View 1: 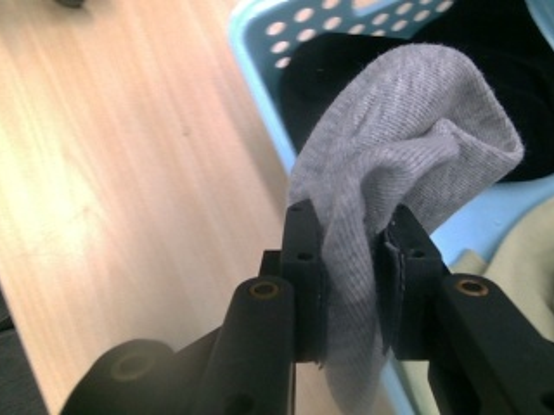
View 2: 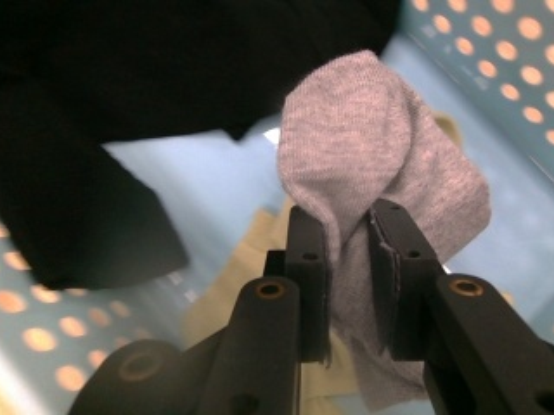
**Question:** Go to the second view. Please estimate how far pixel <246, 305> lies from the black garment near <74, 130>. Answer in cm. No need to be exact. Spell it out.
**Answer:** Fifteen centimetres.

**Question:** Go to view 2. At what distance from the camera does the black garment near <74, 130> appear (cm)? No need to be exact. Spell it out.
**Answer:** Eighteen centimetres.

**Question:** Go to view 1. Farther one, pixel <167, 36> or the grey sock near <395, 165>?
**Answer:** Pixel <167, 36>.

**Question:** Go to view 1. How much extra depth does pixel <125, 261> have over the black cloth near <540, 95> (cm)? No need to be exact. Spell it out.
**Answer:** Four centimetres.

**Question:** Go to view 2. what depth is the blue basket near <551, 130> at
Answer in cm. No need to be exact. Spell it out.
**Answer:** Sixteen centimetres.

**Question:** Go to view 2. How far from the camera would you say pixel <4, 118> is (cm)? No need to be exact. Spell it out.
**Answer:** Seventeen centimetres.

